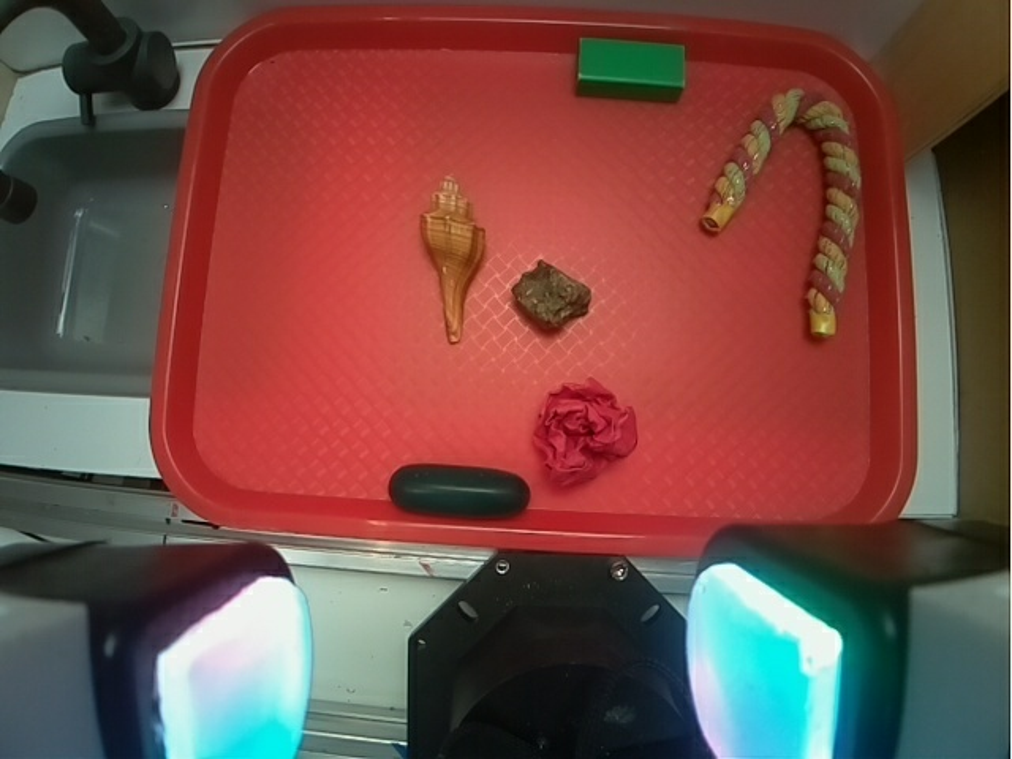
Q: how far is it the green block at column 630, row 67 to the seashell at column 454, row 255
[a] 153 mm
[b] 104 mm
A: a
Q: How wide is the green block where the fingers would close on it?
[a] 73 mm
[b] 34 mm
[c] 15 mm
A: b
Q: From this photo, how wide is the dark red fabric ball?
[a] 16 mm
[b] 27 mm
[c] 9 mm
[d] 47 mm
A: d
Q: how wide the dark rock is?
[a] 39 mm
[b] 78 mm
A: a
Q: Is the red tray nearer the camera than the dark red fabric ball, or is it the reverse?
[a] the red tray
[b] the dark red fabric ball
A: b
